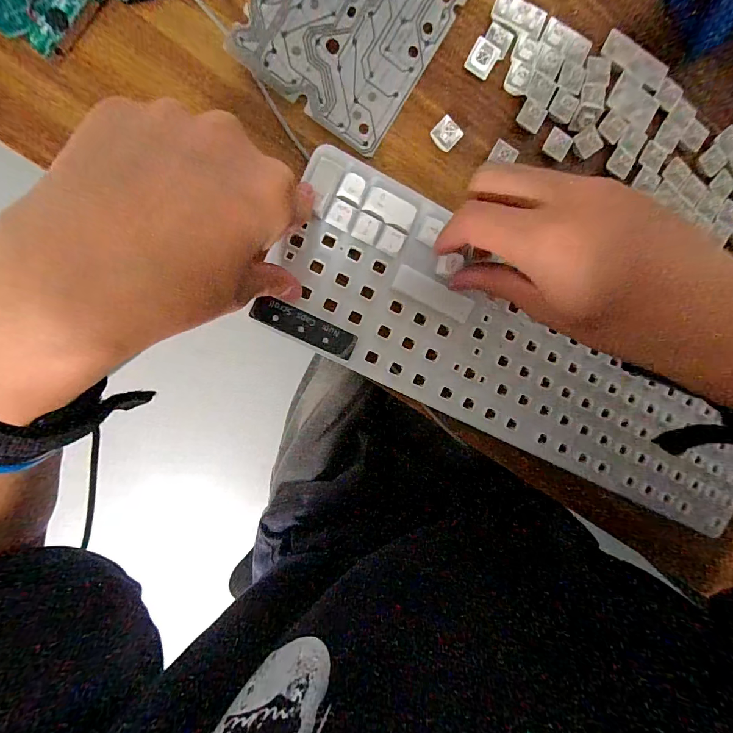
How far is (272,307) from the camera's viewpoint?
0.248 m

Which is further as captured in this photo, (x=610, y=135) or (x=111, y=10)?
(x=610, y=135)

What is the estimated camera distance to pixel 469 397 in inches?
10.76

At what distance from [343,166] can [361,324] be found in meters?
0.104

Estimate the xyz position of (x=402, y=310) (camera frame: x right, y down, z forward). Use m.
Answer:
(0.025, -0.039, 0.260)

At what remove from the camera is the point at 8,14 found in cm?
21.9

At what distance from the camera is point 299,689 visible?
0.205 metres

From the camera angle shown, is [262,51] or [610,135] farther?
[610,135]

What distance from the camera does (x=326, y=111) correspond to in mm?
247

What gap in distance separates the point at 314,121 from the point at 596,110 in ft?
0.645

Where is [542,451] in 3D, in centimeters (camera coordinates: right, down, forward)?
(13.4, 6.5, 28.4)

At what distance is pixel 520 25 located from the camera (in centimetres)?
25.4

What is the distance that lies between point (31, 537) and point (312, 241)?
0.279m

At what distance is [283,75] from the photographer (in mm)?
240

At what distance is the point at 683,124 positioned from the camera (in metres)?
0.276

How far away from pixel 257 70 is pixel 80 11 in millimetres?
106

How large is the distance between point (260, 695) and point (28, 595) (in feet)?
0.551

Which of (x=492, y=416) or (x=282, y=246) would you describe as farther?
(x=492, y=416)

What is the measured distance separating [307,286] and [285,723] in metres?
0.244

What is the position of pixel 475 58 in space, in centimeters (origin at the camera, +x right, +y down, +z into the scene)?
(7.4, -20.7, 25.1)

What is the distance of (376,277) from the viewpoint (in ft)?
0.839
